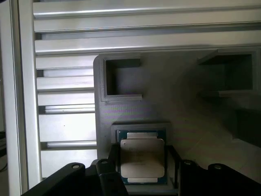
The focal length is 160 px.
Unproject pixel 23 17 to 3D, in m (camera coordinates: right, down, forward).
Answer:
(-0.115, -0.088, 0.170)

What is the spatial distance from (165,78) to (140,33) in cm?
5.6

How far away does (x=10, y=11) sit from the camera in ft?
0.554

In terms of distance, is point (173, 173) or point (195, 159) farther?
point (195, 159)

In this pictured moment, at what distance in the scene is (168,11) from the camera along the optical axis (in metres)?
0.168

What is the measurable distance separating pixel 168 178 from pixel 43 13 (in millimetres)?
211

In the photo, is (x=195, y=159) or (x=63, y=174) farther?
(x=195, y=159)

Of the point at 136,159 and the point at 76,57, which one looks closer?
the point at 136,159

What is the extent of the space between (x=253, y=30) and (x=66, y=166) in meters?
0.214

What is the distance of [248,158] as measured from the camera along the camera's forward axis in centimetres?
16.3

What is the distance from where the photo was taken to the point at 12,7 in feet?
0.561

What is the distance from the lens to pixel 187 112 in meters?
0.163

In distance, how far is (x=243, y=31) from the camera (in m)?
0.166

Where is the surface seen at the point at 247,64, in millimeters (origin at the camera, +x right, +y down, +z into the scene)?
(95, -29, 129)

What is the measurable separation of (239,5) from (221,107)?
0.354ft

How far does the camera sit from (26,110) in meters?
0.173

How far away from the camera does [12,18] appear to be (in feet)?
0.555
